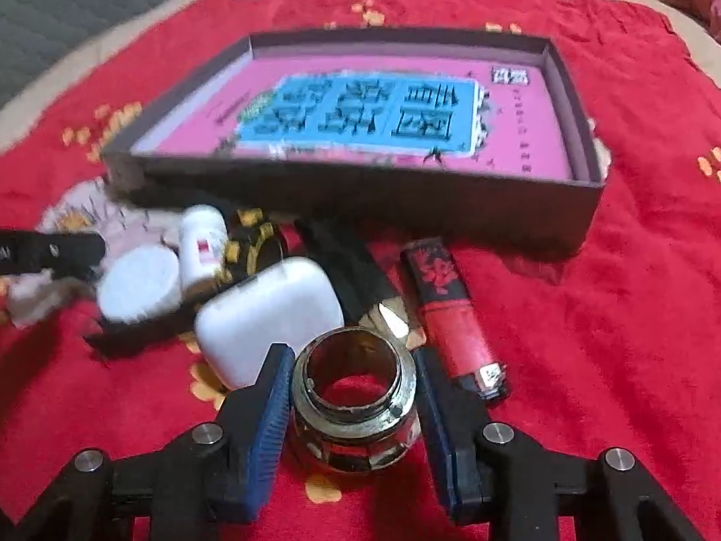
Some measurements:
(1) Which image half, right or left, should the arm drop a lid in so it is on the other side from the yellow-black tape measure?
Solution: right
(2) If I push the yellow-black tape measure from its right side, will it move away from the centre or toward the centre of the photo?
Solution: away from the centre
